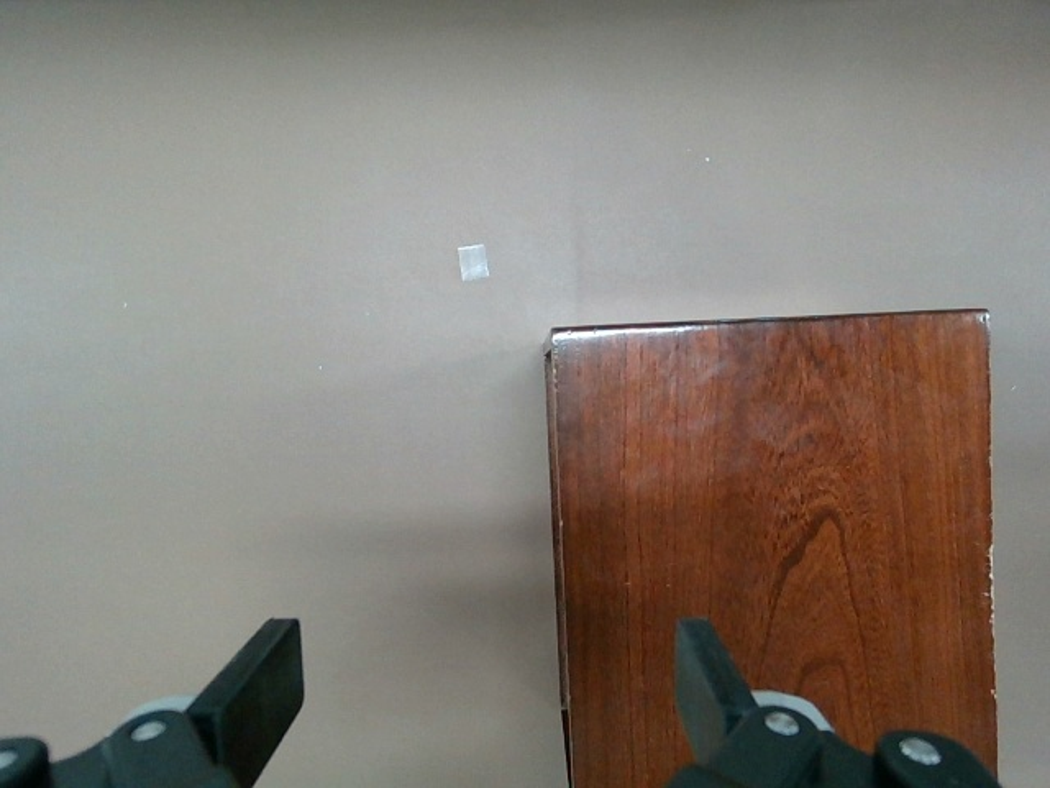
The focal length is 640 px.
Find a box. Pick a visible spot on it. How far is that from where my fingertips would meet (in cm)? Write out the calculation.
Where the fingertips would meet: at (490, 641), depth ≈ 16.4 cm
Box: at (771, 542), depth ≈ 37.2 cm
Ahead = object depth - fingertip depth = 37.2 - 16.4 = 20.8 cm
Right of the fingertips ≈ 15.2 cm
Down from the fingertips ≈ 2.1 cm
Total distance = √(ahead² + right² + down²) = √(20.8² + 15.2² + 2.1²) = 25.8 cm
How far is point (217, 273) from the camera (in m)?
0.56
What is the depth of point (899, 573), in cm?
37.4
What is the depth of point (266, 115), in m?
0.56
